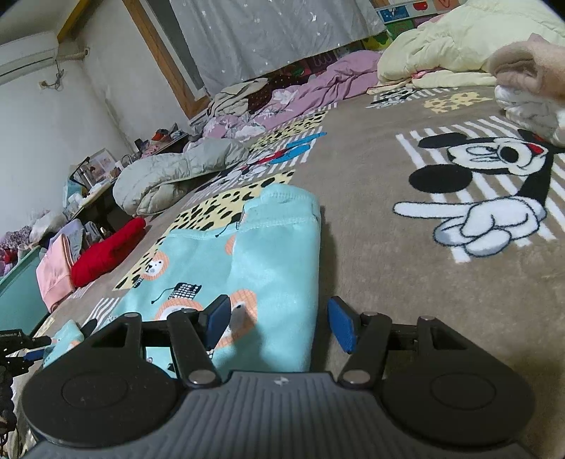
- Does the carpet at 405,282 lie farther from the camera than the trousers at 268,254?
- no
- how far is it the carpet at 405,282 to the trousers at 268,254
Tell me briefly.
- The real-world distance between the carpet at 405,282 and the trousers at 268,254 is approximately 0.09m.
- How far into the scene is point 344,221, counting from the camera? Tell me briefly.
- The z-distance from the camera to point 344,221 is 0.23m.
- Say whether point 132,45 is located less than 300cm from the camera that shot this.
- yes
